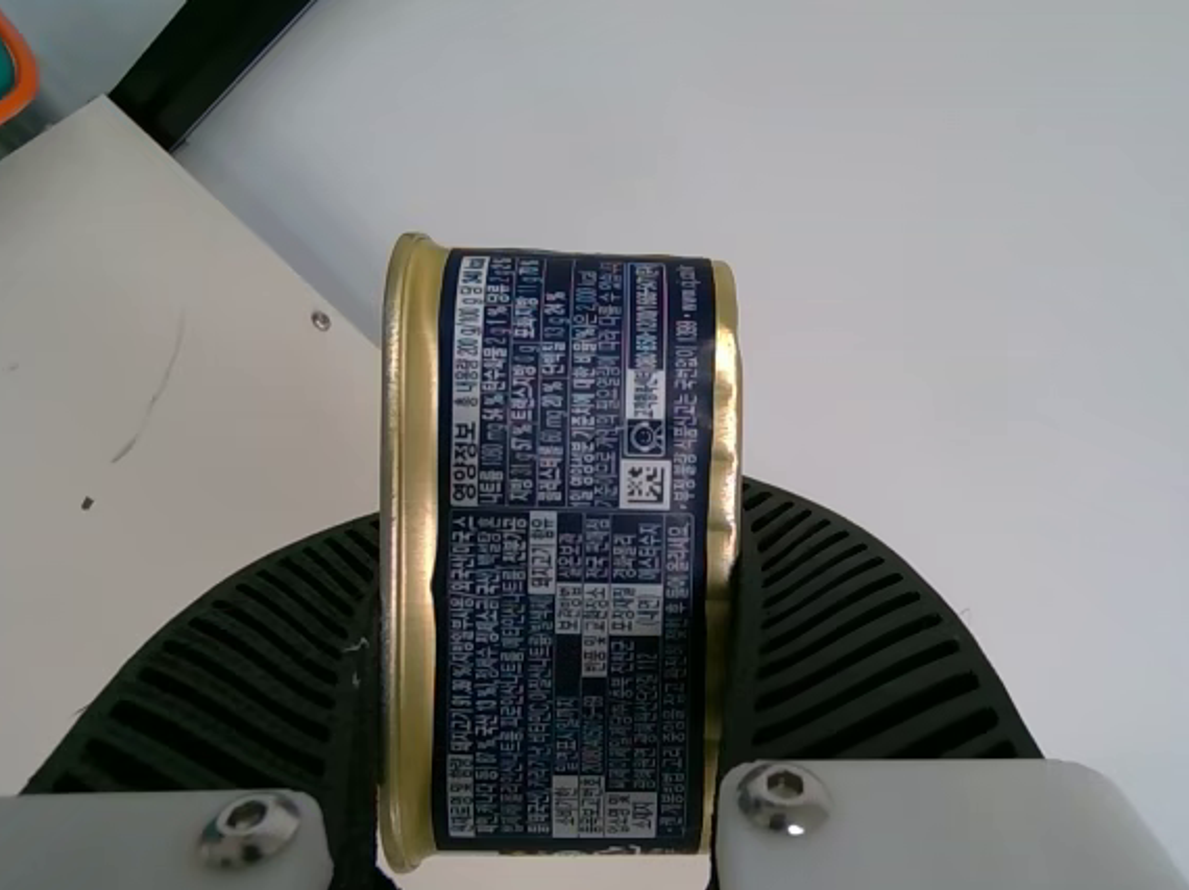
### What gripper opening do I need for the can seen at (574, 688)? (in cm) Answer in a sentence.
Edge to edge, the can seen at (574, 688) spans 4.6 cm.

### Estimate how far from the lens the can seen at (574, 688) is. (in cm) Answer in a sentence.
From the viewpoint of this photo, the can seen at (574, 688) is 10.7 cm away.

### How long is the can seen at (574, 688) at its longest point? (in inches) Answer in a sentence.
The physical length of the can seen at (574, 688) comes to roughly 3.1 in.

